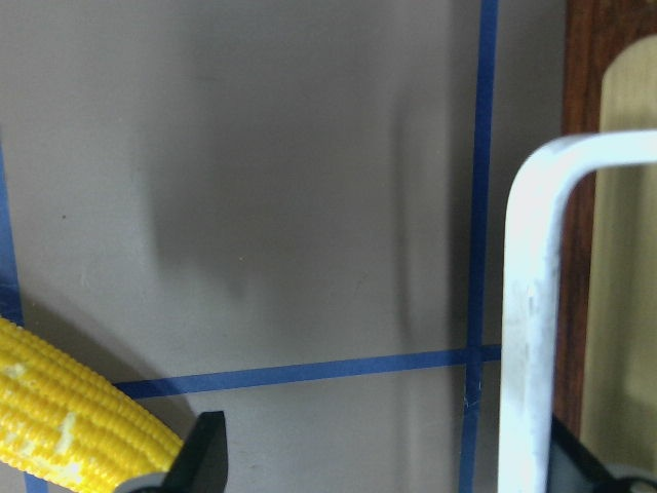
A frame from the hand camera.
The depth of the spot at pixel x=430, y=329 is 28 cm.
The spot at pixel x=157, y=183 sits 23 cm from the camera.
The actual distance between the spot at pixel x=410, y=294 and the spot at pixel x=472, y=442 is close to 11 cm.
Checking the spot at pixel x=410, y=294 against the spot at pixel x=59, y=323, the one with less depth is the spot at pixel x=59, y=323.
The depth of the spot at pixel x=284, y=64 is 23 cm.
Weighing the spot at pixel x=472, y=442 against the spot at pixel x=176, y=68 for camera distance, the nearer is the spot at pixel x=176, y=68.
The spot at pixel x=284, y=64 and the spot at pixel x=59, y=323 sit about 17 cm from each other.
